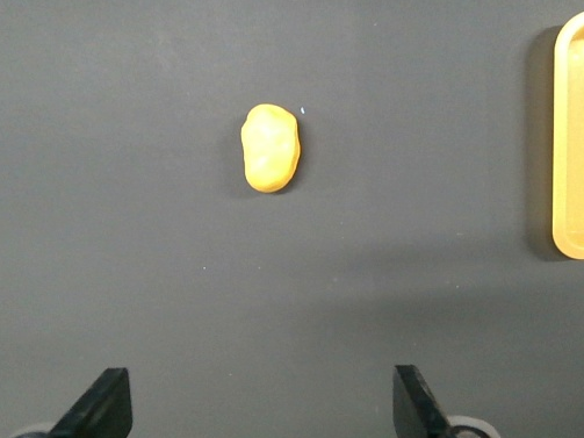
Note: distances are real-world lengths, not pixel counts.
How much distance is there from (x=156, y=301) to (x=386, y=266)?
28.4 cm

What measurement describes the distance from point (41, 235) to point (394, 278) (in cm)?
43.0

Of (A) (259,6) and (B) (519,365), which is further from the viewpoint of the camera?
(B) (519,365)

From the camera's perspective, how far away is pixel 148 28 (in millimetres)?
495

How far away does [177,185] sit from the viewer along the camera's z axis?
52.7 cm

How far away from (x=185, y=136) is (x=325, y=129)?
160 millimetres

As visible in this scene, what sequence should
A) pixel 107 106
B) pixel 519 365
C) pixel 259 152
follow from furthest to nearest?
pixel 519 365 > pixel 107 106 > pixel 259 152

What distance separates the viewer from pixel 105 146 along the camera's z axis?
521 millimetres

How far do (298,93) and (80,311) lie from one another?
1.242ft

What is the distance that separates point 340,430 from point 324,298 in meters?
0.18

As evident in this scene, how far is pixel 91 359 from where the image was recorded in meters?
0.57

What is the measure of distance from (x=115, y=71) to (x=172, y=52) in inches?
2.69

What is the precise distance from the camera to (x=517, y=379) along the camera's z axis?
55.7 cm

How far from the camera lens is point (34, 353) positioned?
0.57 m

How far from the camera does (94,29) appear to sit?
0.50 m

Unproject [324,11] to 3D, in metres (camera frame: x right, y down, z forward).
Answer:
(0.035, -0.224, 0.486)

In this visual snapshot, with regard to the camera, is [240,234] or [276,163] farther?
[240,234]

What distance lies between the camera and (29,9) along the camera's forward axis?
496mm

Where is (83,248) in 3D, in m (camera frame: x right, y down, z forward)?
(-0.254, 0.035, 0.544)

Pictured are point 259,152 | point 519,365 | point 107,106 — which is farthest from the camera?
point 519,365

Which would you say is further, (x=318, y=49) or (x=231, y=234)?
(x=231, y=234)

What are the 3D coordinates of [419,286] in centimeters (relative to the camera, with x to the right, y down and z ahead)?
(15.3, 8.1, 53.9)

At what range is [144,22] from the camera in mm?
494
